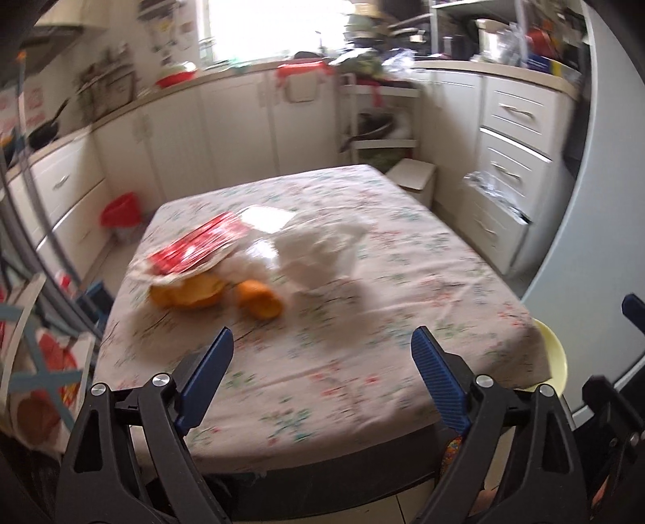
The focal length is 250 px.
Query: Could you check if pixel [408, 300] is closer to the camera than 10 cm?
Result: No
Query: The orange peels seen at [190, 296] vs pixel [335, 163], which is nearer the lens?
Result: The orange peels seen at [190, 296]
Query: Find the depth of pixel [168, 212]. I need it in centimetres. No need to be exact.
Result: Around 44 cm
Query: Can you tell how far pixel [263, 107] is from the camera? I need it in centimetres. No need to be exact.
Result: Around 109 cm
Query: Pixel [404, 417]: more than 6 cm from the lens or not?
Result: Yes
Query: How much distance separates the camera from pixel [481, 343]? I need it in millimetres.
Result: Around 189 mm
